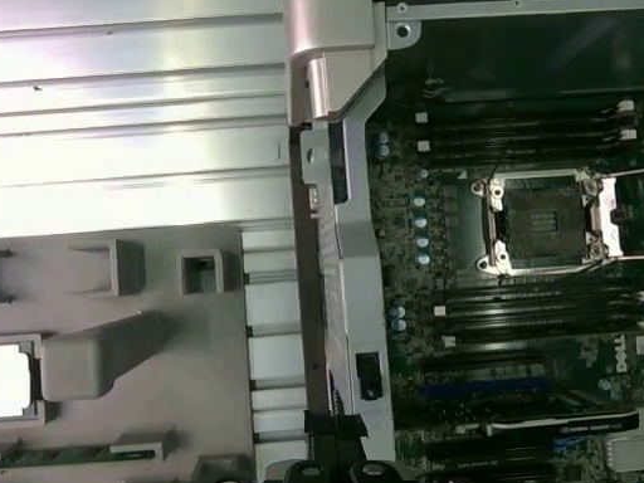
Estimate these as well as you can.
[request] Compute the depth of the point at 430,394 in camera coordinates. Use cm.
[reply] 35.3 cm
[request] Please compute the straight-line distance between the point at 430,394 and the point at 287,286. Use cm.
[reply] 12.9 cm
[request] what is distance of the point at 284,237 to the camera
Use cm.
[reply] 37.6 cm
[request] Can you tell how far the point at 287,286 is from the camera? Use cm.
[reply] 37.4 cm
